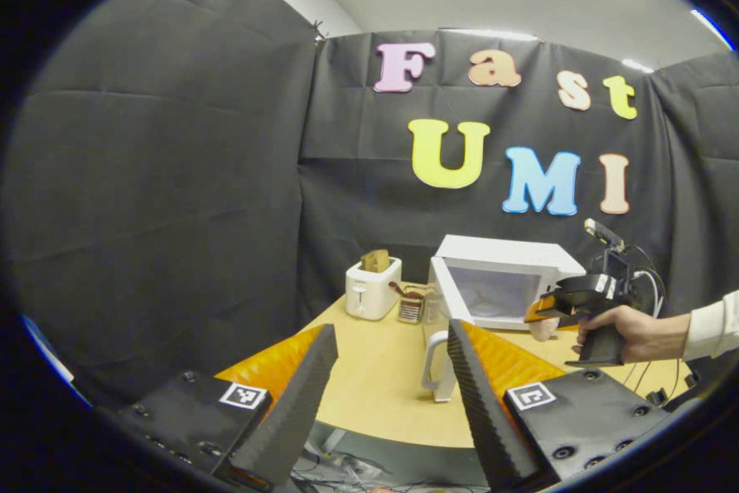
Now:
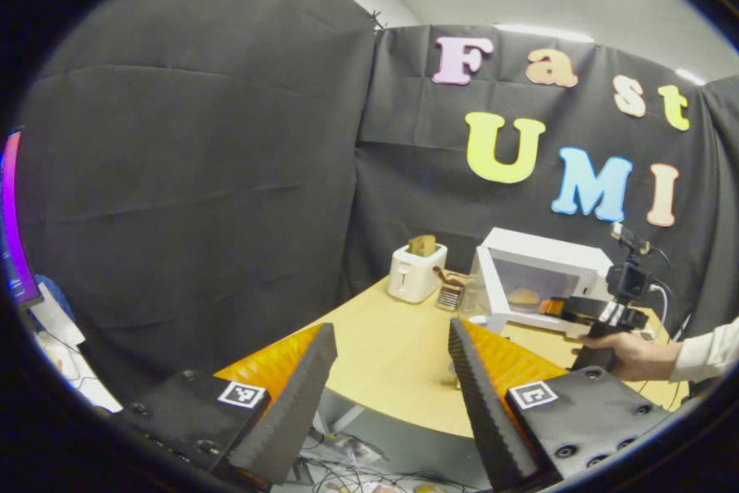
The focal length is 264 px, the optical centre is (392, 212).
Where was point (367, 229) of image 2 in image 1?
[318, 249]
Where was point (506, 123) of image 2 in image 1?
[450, 128]
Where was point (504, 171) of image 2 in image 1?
[451, 176]
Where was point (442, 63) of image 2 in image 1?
[384, 71]
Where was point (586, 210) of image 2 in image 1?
[538, 206]
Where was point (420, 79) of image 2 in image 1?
[361, 89]
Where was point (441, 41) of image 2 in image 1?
[382, 48]
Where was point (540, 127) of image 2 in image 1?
[485, 129]
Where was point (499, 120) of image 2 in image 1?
[442, 125]
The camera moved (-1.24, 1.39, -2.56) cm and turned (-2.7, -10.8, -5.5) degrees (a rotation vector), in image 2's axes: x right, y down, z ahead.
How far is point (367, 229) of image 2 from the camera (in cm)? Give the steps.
Same point in image 1: (318, 249)
Lens distortion: small
With the camera's turn undone = (318, 249) rotated by (2.7, 10.8, 5.5) degrees = (367, 231)
Shift in y = 231 - 229 = 2 px, too small to triangulate
Estimated depth ≈ 128.4 cm
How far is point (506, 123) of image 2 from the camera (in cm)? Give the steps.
Same point in image 1: (450, 128)
Lens distortion: too large to triangulate
Estimated depth ≈ 102.5 cm
